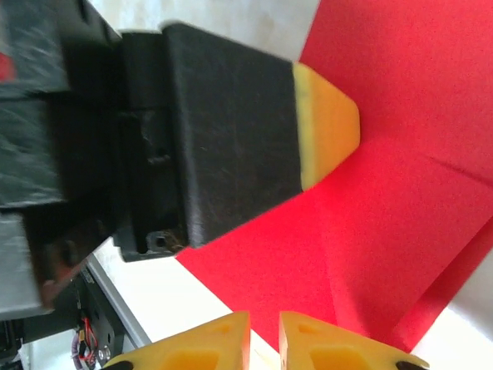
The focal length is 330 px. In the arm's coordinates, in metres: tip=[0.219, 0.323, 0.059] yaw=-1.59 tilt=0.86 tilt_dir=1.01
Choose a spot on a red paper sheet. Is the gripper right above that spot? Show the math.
Red paper sheet: pixel (399, 212)
Where the gripper would land: (352, 289)
Offset right in the picture ~ 0.018 m
Offset up in the picture ~ 0.031 m
Picture right, in the arm's axes = (cos(yaw), sin(yaw)) = (cos(-1.59), sin(-1.59)) = (-0.019, -1.000)
Picture up, in the arm's axes = (-sin(yaw), cos(yaw)) = (1.000, -0.019)
Move = offset right * picture right + offset up * picture up = 0.018 * (-0.019, -1.000) + 0.031 * (1.000, -0.019) = (0.031, -0.019) m
Goal = tip + move = (0.219, 0.323) + (0.031, -0.019) = (0.250, 0.304) m
Length of the move = sqrt(0.031**2 + (-0.019)**2) = 0.036 m
Lined up (within 0.02 m)? 0.036 >= 0.02, so no
